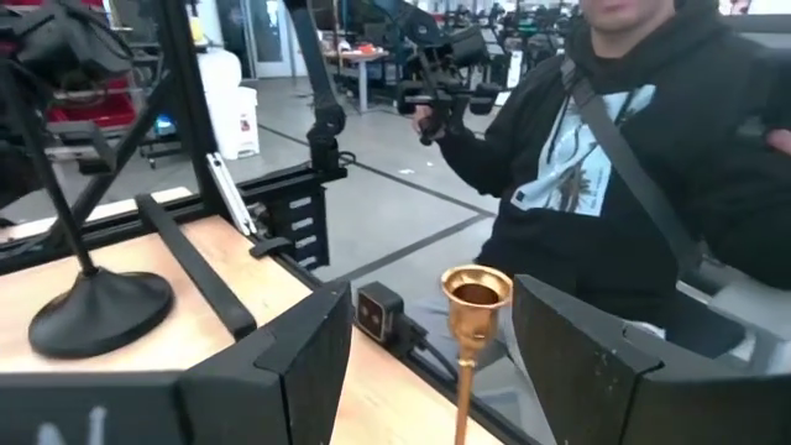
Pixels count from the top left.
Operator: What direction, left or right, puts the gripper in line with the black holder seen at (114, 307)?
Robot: left
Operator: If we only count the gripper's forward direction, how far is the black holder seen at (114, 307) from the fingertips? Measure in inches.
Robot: 3.3 inches
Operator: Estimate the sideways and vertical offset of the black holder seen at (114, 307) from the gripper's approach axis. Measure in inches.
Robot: 6.3 inches to the left and 2.2 inches down
